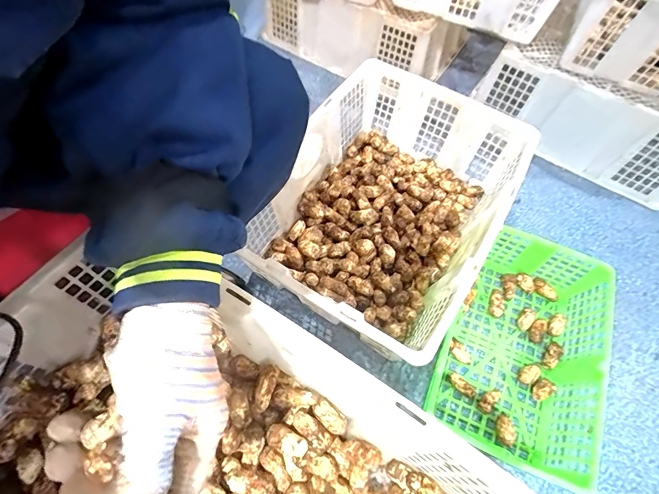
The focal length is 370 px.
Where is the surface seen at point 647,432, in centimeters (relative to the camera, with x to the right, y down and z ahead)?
(48.2, 28.1, 55.3)

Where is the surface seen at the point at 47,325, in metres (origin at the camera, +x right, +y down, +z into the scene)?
(-0.250, 0.069, 0.324)

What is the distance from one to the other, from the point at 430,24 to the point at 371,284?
0.56m

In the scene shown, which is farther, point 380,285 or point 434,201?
point 434,201

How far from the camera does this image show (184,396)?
20.1cm

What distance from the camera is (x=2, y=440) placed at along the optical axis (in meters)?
0.32

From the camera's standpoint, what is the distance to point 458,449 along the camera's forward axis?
268 mm

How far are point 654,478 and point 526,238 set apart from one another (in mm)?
384

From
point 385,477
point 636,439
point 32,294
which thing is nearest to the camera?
point 32,294

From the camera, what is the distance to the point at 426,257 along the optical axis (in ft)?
2.16

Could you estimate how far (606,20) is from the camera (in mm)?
659

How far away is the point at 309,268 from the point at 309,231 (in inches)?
3.11

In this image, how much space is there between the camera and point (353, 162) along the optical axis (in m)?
0.75

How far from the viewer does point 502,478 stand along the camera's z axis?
0.26m

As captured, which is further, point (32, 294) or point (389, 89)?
point (389, 89)

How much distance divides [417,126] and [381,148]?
0.08 metres

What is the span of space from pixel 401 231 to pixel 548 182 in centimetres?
34.7

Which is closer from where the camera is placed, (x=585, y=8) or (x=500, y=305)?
(x=500, y=305)

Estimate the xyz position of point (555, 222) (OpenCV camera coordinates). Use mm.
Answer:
(451, -48, 727)

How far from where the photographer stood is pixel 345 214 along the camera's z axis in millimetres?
686

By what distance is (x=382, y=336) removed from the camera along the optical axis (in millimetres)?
462

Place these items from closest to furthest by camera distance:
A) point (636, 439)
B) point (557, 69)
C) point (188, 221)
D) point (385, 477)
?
point (188, 221) < point (385, 477) < point (636, 439) < point (557, 69)

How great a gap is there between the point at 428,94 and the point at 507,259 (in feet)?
1.09
